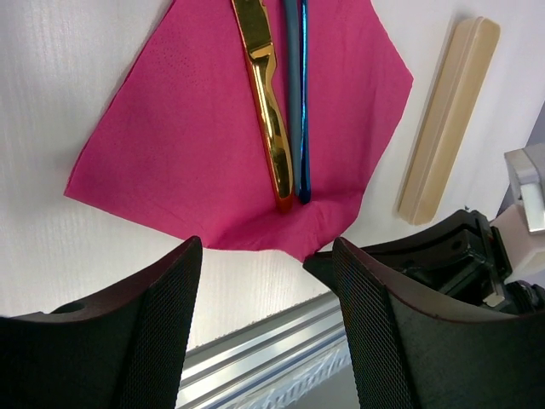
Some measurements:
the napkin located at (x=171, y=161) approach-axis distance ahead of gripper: 56 mm.
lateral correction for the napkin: Left by 52 mm.
